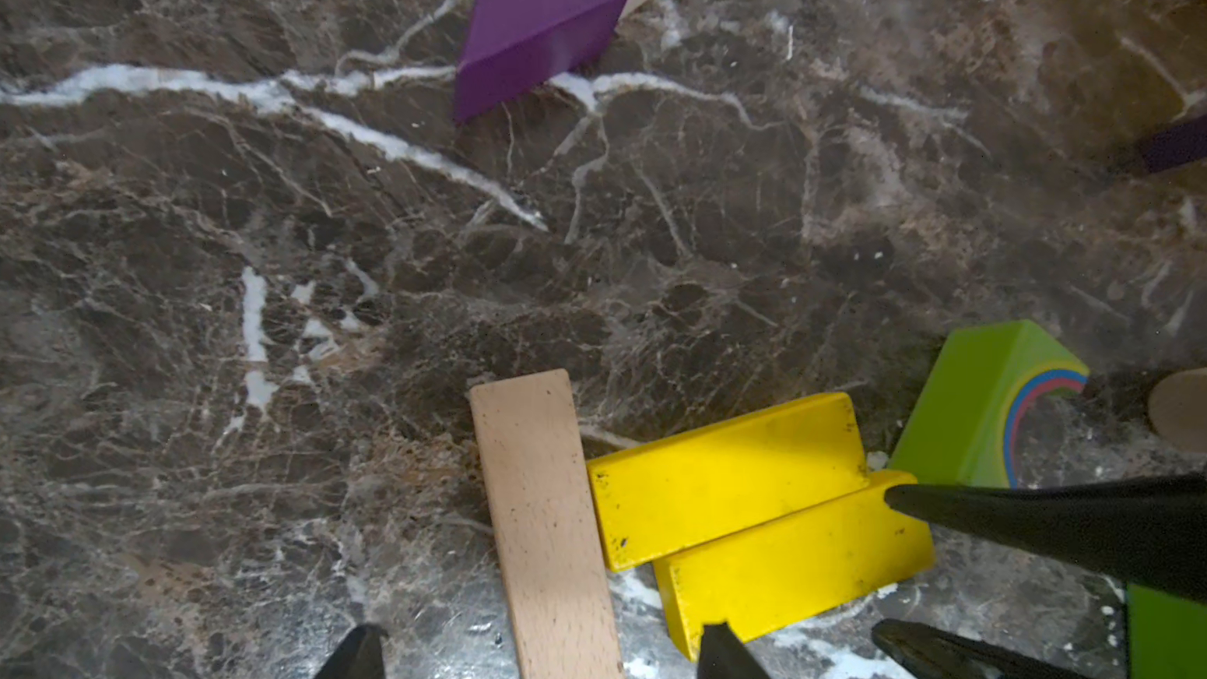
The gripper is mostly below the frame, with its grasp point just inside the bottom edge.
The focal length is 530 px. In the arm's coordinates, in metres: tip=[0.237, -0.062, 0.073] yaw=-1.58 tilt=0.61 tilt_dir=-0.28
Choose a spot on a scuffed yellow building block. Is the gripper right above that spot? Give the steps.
Scuffed yellow building block: at (686, 488)
Where the gripper would land: (504, 572)
Offset right in the image ≈ 0.055 m
Offset up in the image ≈ 0.021 m
Image right, in the arm's axes = (cos(yaw), sin(yaw)) = (cos(-1.58), sin(-1.58)) = (-0.009, -1.000)
Image up, in the arm's axes = (-sin(yaw), cos(yaw)) = (1.000, -0.009)
Move = offset right × image right + offset up × image up = 0.055 × (-0.009, -1.000) + 0.021 × (1.000, -0.009) = (0.021, -0.055) m
Goal = tip + move = (0.237, -0.062) + (0.021, -0.055) = (0.258, -0.117) m
Length of the move = √(0.021² + (-0.055)²) = 0.059 m
Lined up (within 0.02 m)? 0.059 ≥ 0.02, so no
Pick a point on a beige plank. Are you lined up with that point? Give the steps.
Beige plank: at (552, 560)
Where the gripper would land: (504, 572)
Offset right in the image ≈ 0.014 m
Offset up in the image ≈ 0.003 m
Image right, in the arm's axes = (cos(yaw), sin(yaw)) = (cos(-1.58), sin(-1.58)) = (-0.009, -1.000)
Image up, in the arm's axes = (-sin(yaw), cos(yaw)) = (1.000, -0.009)
Move = offset right × image right + offset up × image up = 0.014 × (-0.009, -1.000) + 0.003 × (1.000, -0.009) = (0.003, -0.014) m
Goal = tip + move = (0.237, -0.062) + (0.003, -0.014) = (0.240, -0.076) m
Length of the move = √(0.003² + (-0.014)²) = 0.014 m
Lined up (within 0.02 m)? 0.014 < 0.02, so yes
